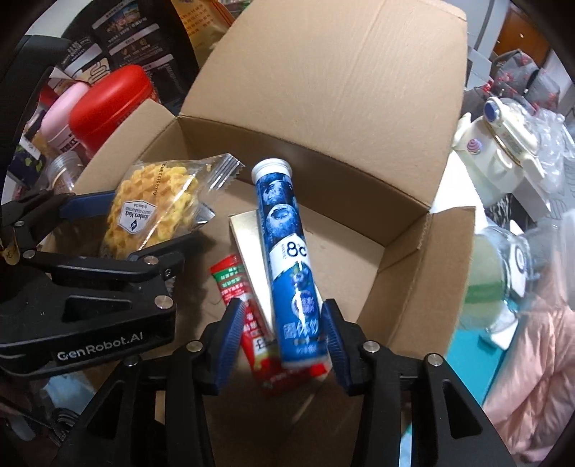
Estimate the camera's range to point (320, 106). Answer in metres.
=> 0.134 metres
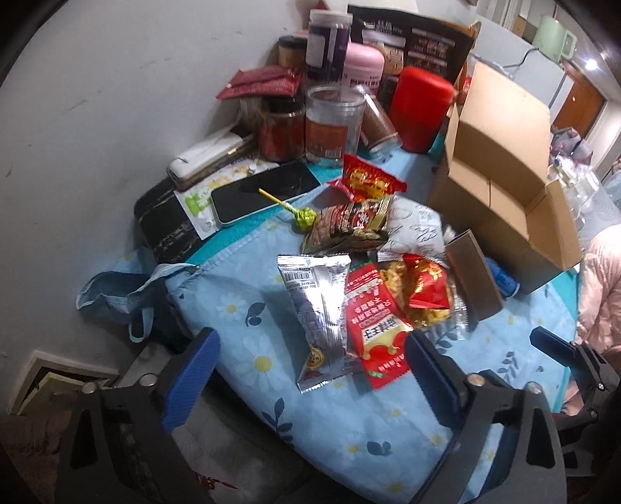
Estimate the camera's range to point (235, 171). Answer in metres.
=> 0.328 metres
